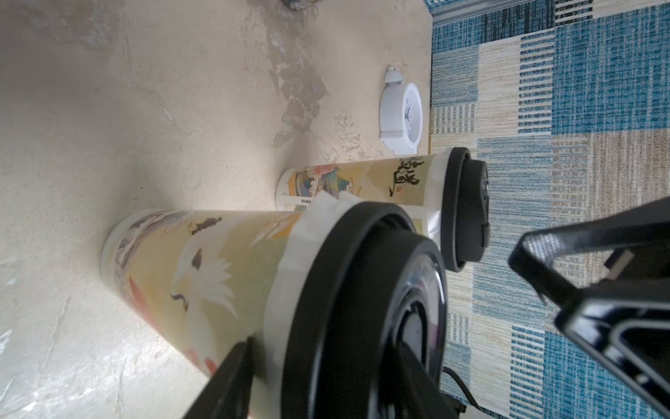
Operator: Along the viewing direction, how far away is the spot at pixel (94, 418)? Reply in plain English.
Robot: From where the picture was taken, the spot at pixel (94, 418) is about 18.3 cm away.
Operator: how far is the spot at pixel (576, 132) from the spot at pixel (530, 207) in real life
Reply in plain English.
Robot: The distance from the spot at pixel (530, 207) to the spot at pixel (576, 132) is 16.7 cm.
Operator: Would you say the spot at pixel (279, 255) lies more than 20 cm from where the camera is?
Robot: no
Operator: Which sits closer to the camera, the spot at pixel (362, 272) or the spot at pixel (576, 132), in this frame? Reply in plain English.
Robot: Of the spot at pixel (576, 132) and the spot at pixel (362, 272), the one nearer the lens is the spot at pixel (362, 272).
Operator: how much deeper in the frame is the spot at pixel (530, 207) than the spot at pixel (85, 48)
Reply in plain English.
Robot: Relative to the spot at pixel (85, 48), the spot at pixel (530, 207) is further back by 53.6 cm.
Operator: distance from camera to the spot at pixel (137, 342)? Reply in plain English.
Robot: The distance between the lens and the spot at pixel (137, 342) is 19.8 cm.
